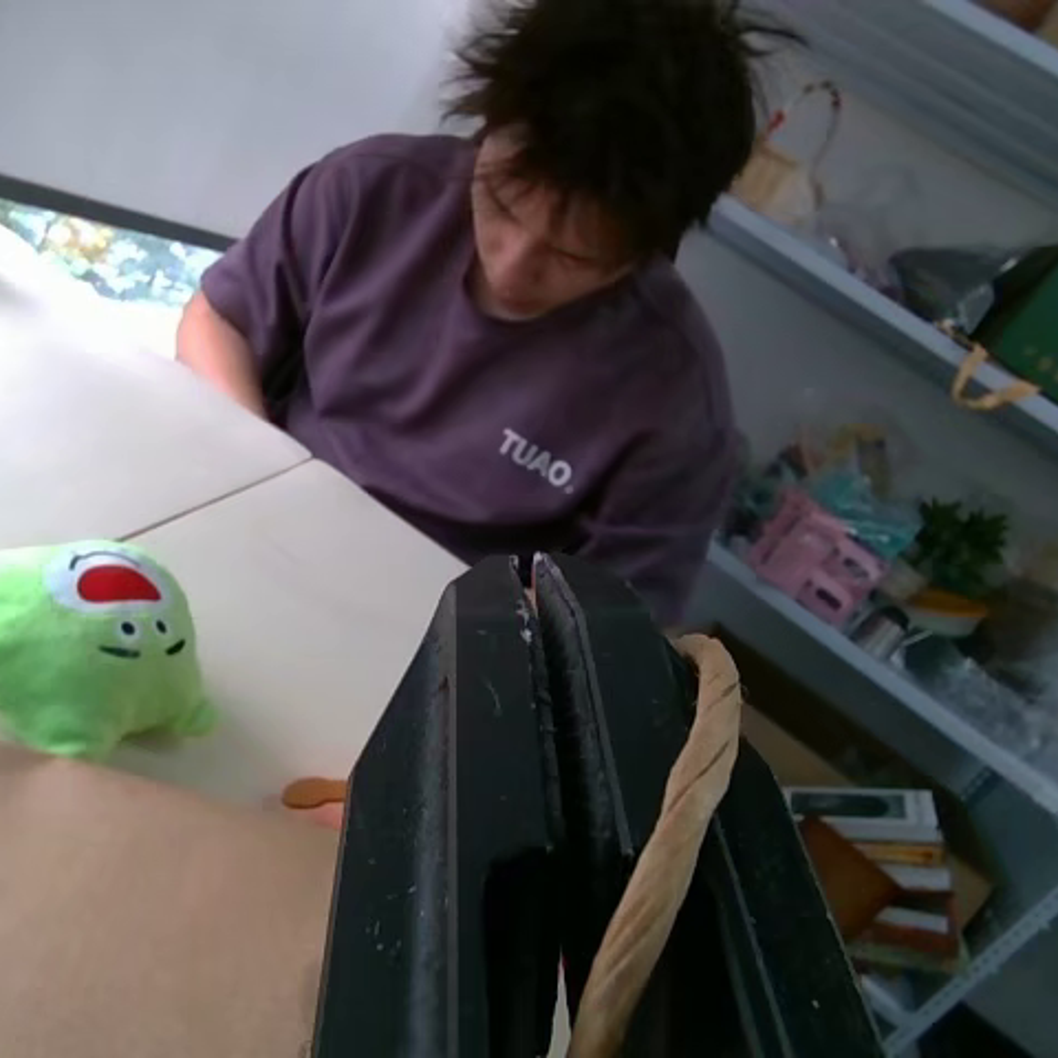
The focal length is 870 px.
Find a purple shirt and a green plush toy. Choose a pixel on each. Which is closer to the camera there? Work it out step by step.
Purple shirt: at (567, 430), depth ≈ 82.8 cm
Green plush toy: at (69, 638), depth ≈ 27.7 cm
Comparison: 27.7 < 82.8
Closer to the camera: green plush toy
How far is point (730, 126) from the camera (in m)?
0.582
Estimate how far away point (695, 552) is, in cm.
87.9
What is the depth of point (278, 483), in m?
0.586
